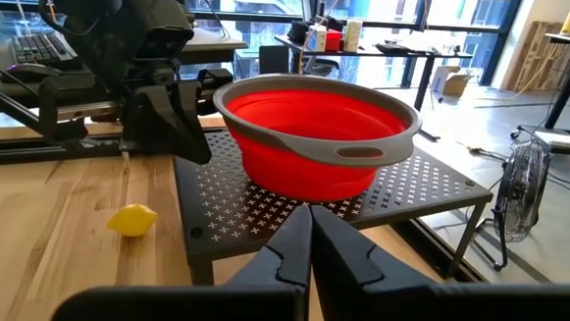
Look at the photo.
point x=291, y=194 vs point x=290, y=237, which is further away
Answer: point x=291, y=194
What's the z-distance of point x=560, y=208 from the camera in cm?
Answer: 215.2
From point x=18, y=77, how far is point x=290, y=237 in cm?
Answer: 99.6
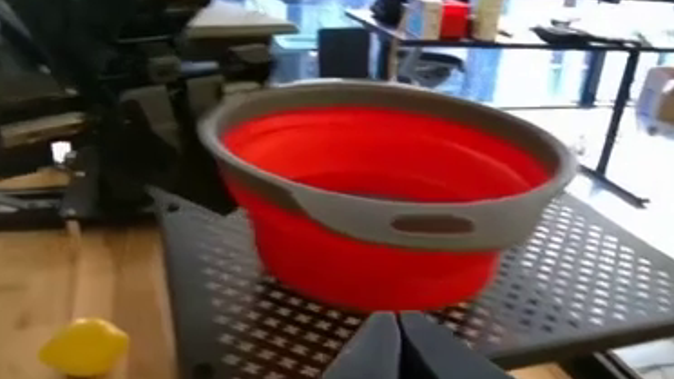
point x=602, y=104 vs point x=6, y=40, which is further away
Answer: point x=602, y=104
What's the z-distance of point x=278, y=370 from the camera in cm?
Answer: 25.9
From point x=6, y=40, how far is point x=9, y=33 in cm?
Answer: 2.4
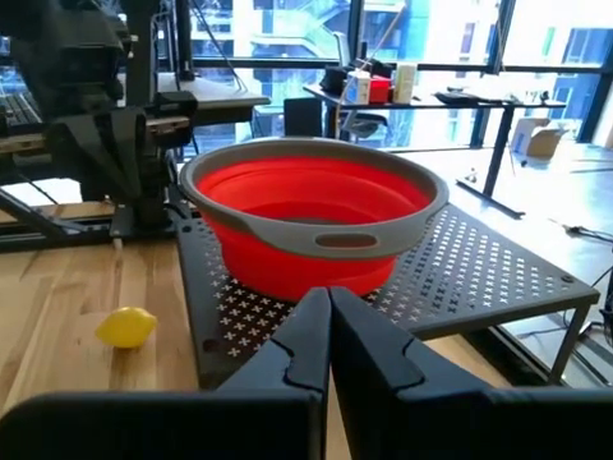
point x=378, y=326 vs point x=40, y=295, which is further away
Answer: point x=40, y=295
What's the z-distance of point x=119, y=55 from the camera in cm?
Answer: 31.2
From point x=219, y=283, how far is point x=378, y=326 in cm?
Answer: 25.7
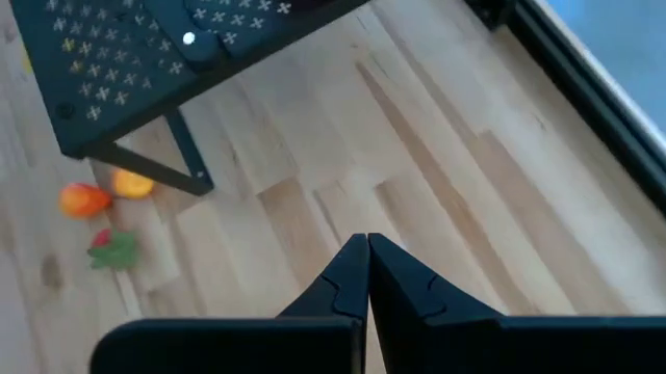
point x=183, y=24 vs point x=79, y=221, which is further away
Answer: point x=79, y=221
What's the z-distance of point x=319, y=103 from the camera in cm?
Answer: 31.2
From point x=82, y=165, how far is point x=319, y=103 in cm?
Answer: 23.6
